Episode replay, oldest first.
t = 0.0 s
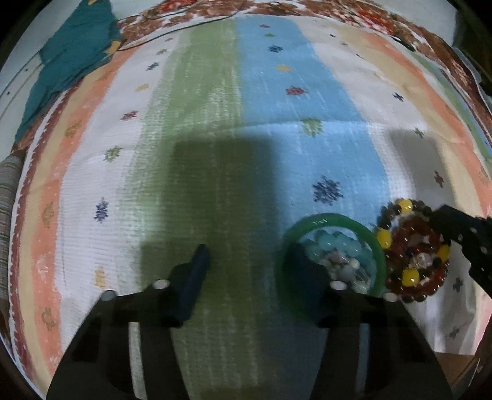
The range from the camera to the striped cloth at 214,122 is 15 centimetres.
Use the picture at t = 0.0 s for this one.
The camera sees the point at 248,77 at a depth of 18 centimetres.
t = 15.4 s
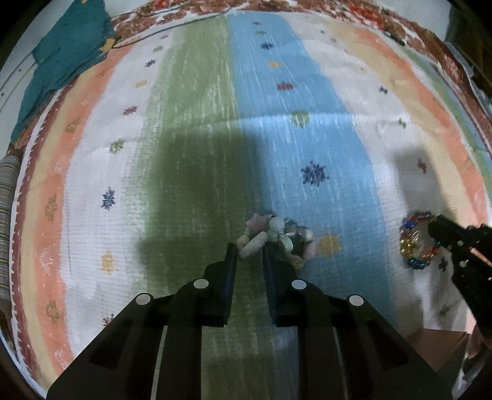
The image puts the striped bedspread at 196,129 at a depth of 16 centimetres.
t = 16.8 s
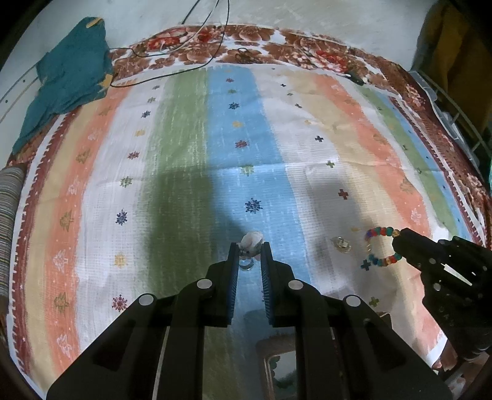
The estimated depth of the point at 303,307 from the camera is 6 centimetres.
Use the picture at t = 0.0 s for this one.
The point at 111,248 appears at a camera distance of 12 centimetres.
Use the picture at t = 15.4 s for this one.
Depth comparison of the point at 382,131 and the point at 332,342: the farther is the point at 382,131.
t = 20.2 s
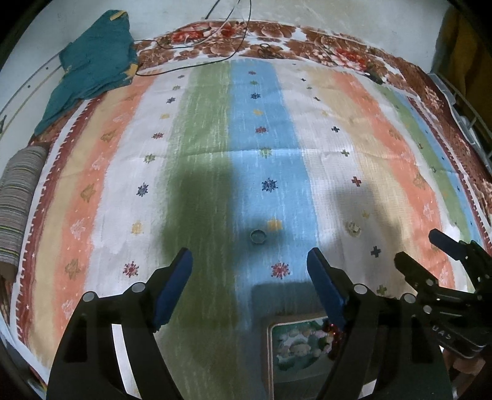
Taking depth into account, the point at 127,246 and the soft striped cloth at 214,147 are 20 centimetres apart.
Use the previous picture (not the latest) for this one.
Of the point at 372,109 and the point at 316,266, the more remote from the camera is the point at 372,109.
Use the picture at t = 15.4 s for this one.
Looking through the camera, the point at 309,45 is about 21 centimetres away.
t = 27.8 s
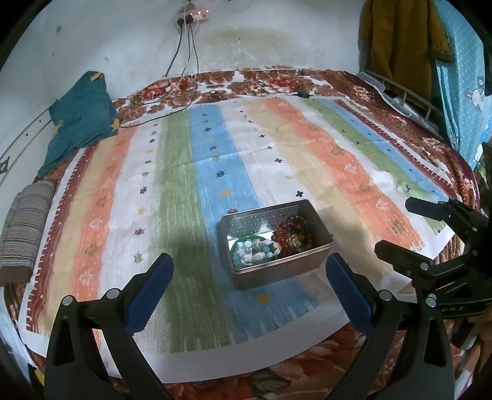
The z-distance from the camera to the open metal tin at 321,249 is 23 centimetres.
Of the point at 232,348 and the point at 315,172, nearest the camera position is the point at 232,348.
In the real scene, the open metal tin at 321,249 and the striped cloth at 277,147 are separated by 33 centimetres, point to point.
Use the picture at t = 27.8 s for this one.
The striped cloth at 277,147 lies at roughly 48 centimetres from the camera.
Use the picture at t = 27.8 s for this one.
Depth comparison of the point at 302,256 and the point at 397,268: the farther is the point at 302,256.
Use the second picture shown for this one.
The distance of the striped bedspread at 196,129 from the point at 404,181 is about 21 centimetres.
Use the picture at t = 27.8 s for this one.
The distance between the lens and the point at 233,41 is 75 centimetres.
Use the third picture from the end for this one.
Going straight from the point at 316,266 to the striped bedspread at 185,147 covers 26 centimetres.
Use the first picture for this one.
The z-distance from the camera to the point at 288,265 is 11 centimetres.
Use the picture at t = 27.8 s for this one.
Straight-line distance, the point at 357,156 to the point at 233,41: 89 centimetres.
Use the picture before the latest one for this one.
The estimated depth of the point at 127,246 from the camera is 21 centimetres.
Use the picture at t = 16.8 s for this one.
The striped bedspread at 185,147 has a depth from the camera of 29 centimetres.
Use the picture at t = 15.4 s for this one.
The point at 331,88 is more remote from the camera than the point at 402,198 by 4 centimetres.
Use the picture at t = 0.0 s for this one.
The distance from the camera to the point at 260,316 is 10 centimetres.
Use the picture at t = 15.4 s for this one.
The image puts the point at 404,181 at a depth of 14 centimetres.
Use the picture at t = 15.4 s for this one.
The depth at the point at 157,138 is 16 centimetres.
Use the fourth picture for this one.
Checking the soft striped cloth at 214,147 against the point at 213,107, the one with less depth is the soft striped cloth at 214,147.
